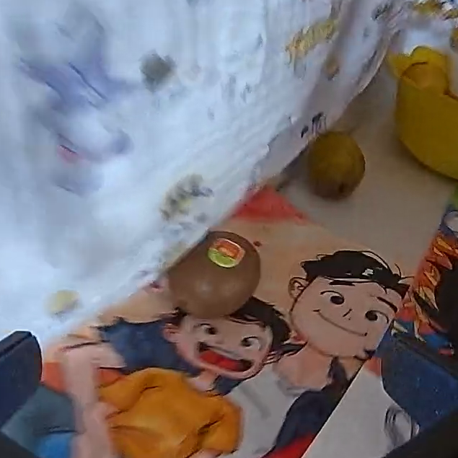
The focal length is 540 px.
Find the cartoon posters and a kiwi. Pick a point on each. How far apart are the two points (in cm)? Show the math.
Cartoon posters: pixel (322, 320), depth ≈ 35.2 cm
Kiwi: pixel (216, 274), depth ≈ 31.9 cm
Difference in the image plane ≈ 8.1 cm
Depth difference = 35.2 - 31.9 = 3.3 cm
Straight-line distance = √(difference in the image plane² + depth difference²) = √(8.1² + 3.3²) = 8.7 cm
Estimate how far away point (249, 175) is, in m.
0.34
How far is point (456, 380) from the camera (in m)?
0.10
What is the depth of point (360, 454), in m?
0.26
